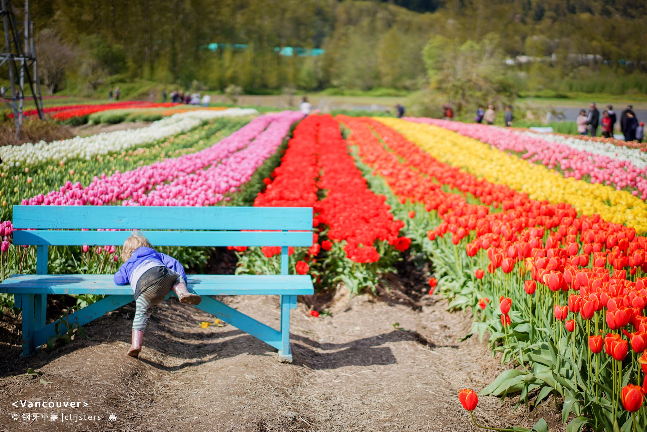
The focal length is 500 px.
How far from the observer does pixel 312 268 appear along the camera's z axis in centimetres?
527

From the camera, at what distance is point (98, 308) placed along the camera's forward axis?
318cm

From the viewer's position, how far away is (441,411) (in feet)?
8.78

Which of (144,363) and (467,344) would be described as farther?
(467,344)

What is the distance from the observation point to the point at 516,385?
270cm

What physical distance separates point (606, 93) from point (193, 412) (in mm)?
4844

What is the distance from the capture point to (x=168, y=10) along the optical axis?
14.2 metres

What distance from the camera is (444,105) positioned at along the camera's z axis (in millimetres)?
26203

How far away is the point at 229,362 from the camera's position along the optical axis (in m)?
3.23

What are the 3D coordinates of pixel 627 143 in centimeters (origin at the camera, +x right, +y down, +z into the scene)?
(315, -75, 520)

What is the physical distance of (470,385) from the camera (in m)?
3.11

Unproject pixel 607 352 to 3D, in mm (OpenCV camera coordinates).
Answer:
(1122, 539, 1981)

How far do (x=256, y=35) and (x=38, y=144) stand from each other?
49592 mm

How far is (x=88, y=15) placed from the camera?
8.95 m

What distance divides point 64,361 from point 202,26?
2224 centimetres

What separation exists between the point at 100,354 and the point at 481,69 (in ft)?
85.5

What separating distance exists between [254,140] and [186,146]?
158 cm

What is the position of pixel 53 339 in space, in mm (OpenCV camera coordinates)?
(-1661, 760, 3096)

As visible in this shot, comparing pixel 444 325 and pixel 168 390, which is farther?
pixel 444 325

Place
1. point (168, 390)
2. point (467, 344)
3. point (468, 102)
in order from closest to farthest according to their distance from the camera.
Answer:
point (168, 390) < point (467, 344) < point (468, 102)

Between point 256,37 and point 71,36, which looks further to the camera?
point 256,37

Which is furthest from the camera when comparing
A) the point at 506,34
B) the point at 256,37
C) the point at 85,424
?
the point at 256,37

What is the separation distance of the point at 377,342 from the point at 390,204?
366 centimetres
